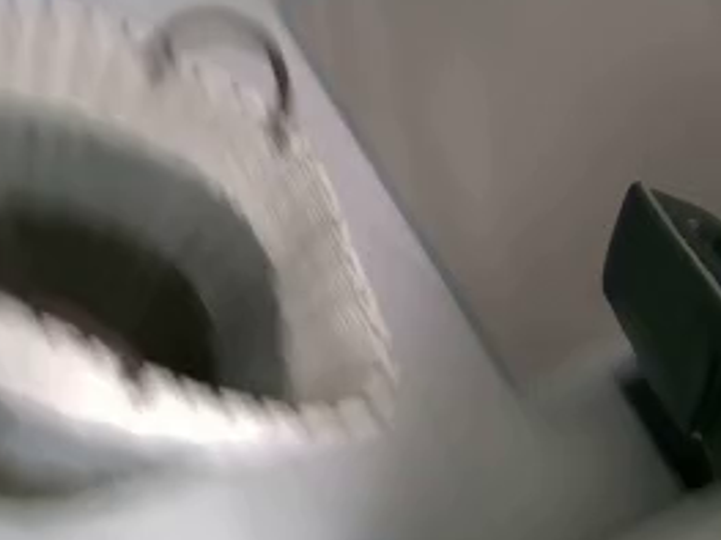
From the viewpoint of this photo, the point at x=530, y=89 is 1.28 metres away.
Going straight from the point at x=149, y=513 to the point at x=478, y=20 covers 0.83 metres.
Of the two, the point at x=280, y=357 and the point at x=577, y=61, the one nearest the camera is the point at x=280, y=357.
